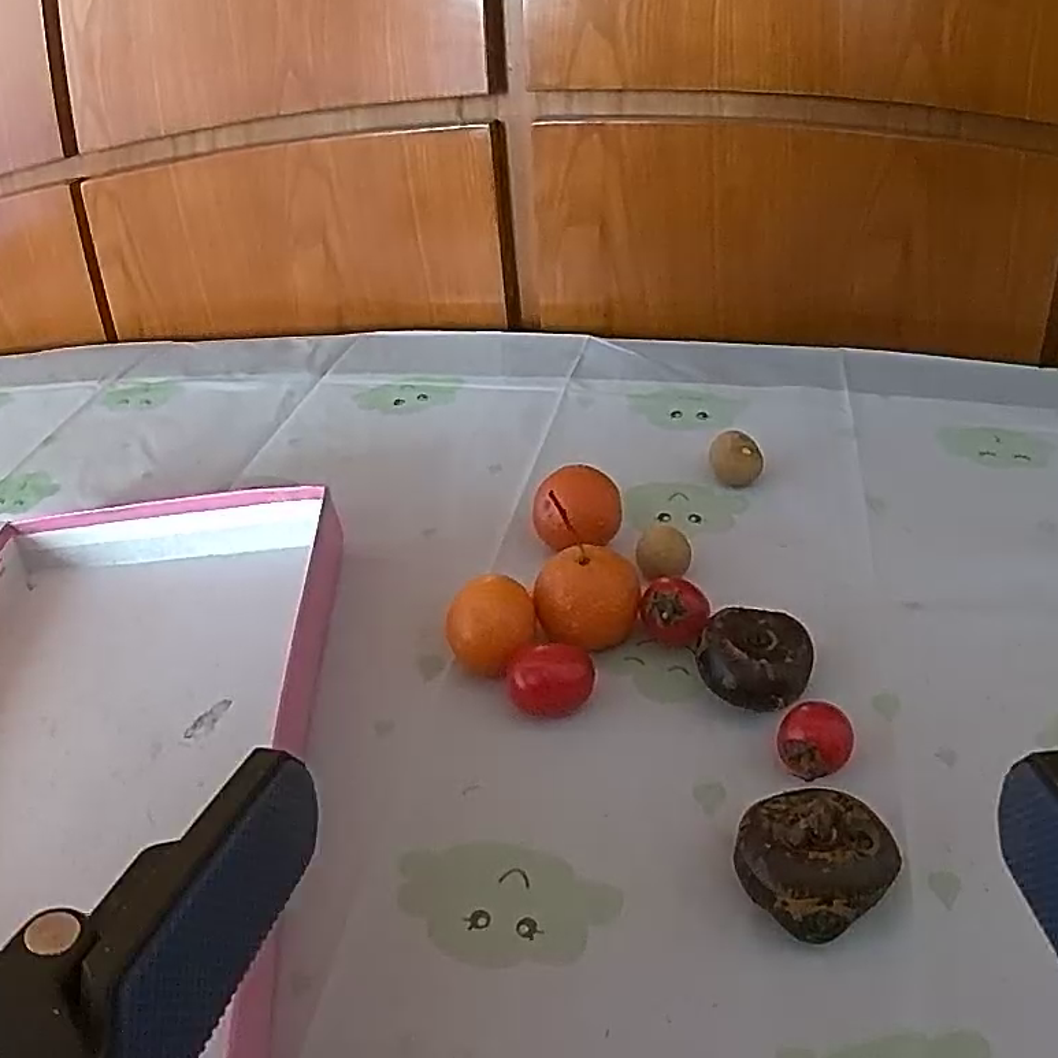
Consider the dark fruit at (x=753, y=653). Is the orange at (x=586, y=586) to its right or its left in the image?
left

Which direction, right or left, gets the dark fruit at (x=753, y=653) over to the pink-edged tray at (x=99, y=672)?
left

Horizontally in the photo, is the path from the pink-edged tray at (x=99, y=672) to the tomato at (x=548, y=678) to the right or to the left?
right

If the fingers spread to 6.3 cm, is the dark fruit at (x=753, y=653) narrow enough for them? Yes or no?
yes

